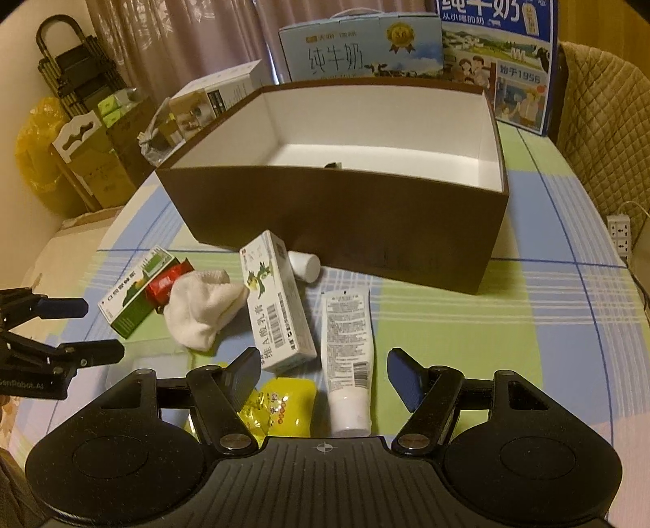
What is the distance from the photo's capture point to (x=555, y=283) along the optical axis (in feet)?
0.793

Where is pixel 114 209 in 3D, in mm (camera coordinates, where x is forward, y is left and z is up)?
(1070, 917, 314)

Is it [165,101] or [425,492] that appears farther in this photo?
[165,101]

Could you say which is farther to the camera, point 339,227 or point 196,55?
point 196,55

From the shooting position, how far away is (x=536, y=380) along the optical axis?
0.195 meters

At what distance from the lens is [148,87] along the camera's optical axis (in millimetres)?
1320

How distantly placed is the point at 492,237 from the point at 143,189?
60.7cm

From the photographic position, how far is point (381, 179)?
0.198 m

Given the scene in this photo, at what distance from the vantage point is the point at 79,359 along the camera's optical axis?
146 millimetres

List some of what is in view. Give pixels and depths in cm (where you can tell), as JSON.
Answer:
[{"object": "white tube", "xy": [347, 361], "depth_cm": 22.7}, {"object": "green-white carton", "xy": [135, 293], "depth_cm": 29.9}, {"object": "white cloth", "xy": [202, 310], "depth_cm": 24.8}, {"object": "brown open box", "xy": [336, 211], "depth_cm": 24.0}, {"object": "long white carton", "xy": [274, 300], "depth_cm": 24.6}, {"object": "padded chair", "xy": [605, 134]}]

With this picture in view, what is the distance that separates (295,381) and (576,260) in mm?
317

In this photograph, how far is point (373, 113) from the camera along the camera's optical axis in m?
0.385

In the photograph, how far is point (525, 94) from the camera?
0.367 metres

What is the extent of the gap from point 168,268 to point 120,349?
0.153 metres

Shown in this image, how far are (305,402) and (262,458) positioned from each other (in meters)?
0.158

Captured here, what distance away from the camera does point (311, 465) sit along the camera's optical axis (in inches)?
2.00

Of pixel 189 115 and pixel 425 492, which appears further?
pixel 189 115

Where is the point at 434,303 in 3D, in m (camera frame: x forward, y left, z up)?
(0.261, -0.099, -0.020)
